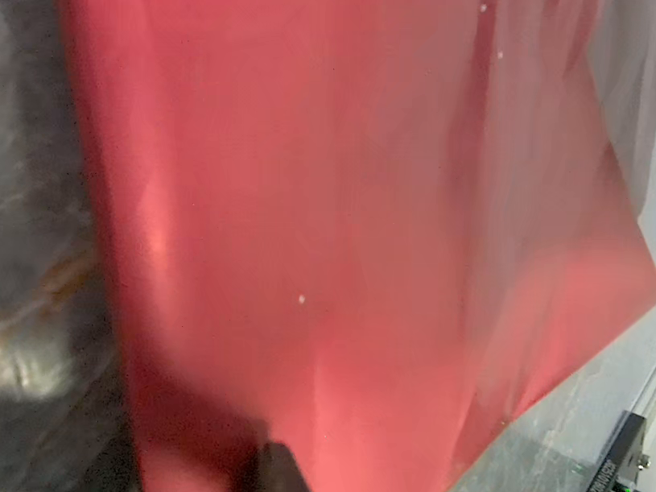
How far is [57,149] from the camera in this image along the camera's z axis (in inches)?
2.78

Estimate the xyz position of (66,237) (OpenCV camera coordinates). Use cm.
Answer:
(-3.9, -0.1, 7.5)

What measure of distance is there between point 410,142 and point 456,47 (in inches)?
0.97

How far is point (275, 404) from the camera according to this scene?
0.368ft

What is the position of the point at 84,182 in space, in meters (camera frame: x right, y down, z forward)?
(-0.036, -0.009, 0.075)

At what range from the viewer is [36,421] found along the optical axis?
7.9 centimetres

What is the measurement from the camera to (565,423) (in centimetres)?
35.2

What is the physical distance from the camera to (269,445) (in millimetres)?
97

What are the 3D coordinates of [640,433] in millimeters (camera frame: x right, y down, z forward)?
(235, 133, 532)

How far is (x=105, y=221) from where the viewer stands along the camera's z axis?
0.077 meters

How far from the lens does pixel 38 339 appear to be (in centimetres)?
7.6

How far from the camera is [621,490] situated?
1.455 feet

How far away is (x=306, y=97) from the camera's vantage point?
0.089m
